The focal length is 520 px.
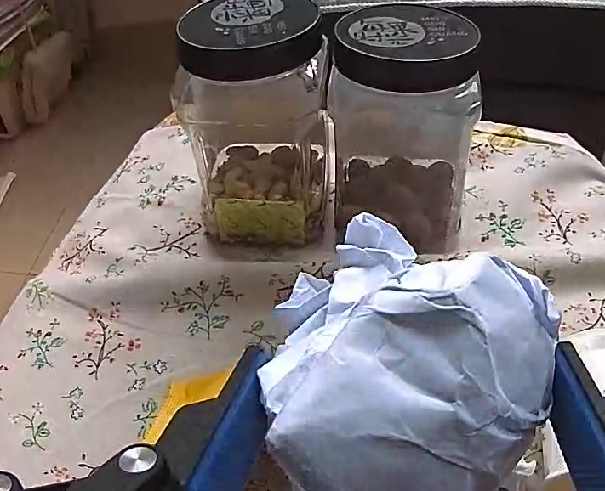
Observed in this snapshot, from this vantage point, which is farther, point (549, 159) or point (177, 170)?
point (177, 170)

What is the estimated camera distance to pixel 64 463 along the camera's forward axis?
11.12 inches

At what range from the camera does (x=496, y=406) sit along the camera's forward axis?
0.086 m

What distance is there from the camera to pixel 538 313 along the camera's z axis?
95 mm

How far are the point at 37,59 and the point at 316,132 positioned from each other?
3.227ft

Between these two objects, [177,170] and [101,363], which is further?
[177,170]

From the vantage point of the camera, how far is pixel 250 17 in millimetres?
308

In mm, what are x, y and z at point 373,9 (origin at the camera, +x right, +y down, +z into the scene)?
(43, -160, 330)

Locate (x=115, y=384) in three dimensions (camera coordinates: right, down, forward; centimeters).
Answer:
(-12.5, 9.0, 32.2)

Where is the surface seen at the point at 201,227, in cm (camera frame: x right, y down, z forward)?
(-8.2, -1.4, 41.7)

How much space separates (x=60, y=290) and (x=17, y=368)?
7.2cm

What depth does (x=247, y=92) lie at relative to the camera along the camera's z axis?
0.299 metres

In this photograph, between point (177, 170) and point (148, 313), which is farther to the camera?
point (177, 170)

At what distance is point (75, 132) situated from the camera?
1062 millimetres

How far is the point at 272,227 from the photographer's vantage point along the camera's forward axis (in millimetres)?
385

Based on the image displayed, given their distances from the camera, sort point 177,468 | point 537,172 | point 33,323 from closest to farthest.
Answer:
point 177,468 < point 33,323 < point 537,172

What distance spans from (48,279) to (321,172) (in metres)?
0.238

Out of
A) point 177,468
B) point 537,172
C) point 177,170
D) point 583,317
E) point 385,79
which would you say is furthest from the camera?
point 177,170

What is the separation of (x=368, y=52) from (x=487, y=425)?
0.243 m

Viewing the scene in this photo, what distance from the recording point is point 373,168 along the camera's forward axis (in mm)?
335

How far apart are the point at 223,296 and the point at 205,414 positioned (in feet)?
0.887

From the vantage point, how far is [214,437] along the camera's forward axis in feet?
0.280

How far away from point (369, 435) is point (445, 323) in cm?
2.5
